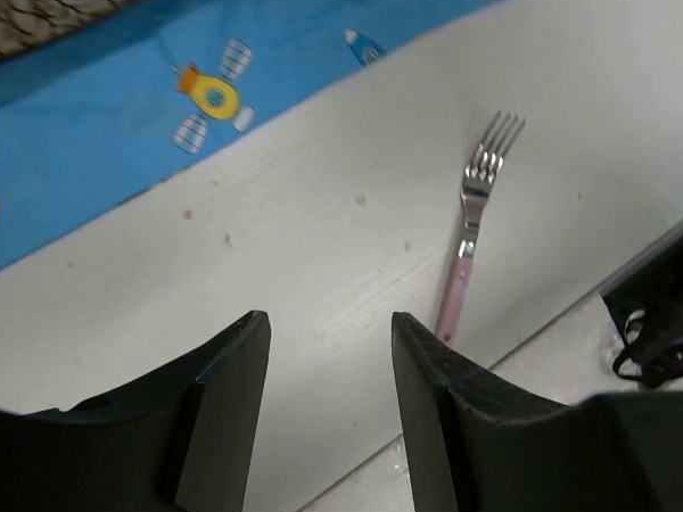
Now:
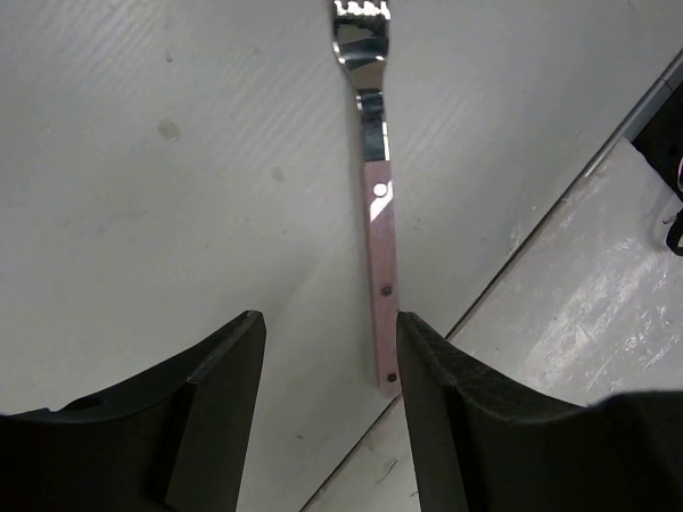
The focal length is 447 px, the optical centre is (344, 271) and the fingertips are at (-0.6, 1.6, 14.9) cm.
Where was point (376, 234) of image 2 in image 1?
[452, 299]
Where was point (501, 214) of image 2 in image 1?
[521, 315]
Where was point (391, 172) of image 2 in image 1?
[471, 266]
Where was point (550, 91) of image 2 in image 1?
[566, 252]
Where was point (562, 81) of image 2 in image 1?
[574, 248]
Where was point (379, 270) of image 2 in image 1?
[447, 322]
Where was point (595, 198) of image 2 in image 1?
[575, 325]
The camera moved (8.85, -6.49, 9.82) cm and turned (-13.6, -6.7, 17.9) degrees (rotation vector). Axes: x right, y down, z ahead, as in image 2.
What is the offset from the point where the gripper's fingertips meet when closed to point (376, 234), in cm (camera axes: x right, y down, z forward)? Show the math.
Same point in image 1: (452, 299)
Lens distortion: small
Without the rotation = (452, 299) rotated by (13.6, 6.7, -17.9) degrees = (498, 147)
Disparity in x = 498 - 376 = 122 px
Pixels from centre = 498 - 344 = 154 px
Depth = (focal length * move right - pixels from centre * move ahead) / disparity = (447 * 8.85 - 154 * 9.82) / 122 = (3955.95 - 1512.28) / 122 = 2443.67 / 122 = 20.0 cm
Right of the camera = (x - centre x) * depth / focal length = (376 - 344) * 20.0 / 447 = 1.4 cm
Down from the camera = (y - centre y) * depth / focal length = (234 - 271) * 20.0 / 447 = -1.7 cm
From the fingertips = (right, down, depth) - fingertips = (1.4, -1.7, 20.0) - (-0.6, 1.6, 14.9) = (2.0, -3.3, 5.1) cm
Would the fingertips close on that exact spot? no
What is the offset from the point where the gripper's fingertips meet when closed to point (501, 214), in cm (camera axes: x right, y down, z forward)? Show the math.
Same point in image 1: (521, 315)
Lens distortion: small
Without the rotation = (521, 315) rotated by (13.6, 6.7, -17.9) degrees = (577, 139)
Disparity in x = 577 - 501 = 76 px
Pixels from centre = 577 - 344 = 233 px
Depth = (focal length * move right - pixels from centre * move ahead) / disparity = (447 * 8.85 - 233 * 9.82) / 76 = (3955.95 - 2288.06) / 76 = 1667.89 / 76 = 21.9 cm
Right of the camera = (x - centre x) * depth / focal length = (501 - 344) * 21.9 / 447 = 7.7 cm
Down from the camera = (y - centre y) * depth / focal length = (214 - 271) * 21.9 / 447 = -2.8 cm
From the fingertips = (right, down, depth) - fingertips = (7.7, -2.8, 21.9) - (-0.6, 1.6, 14.9) = (8.3, -4.4, 7.0) cm
Would the fingertips close on that exact spot? no
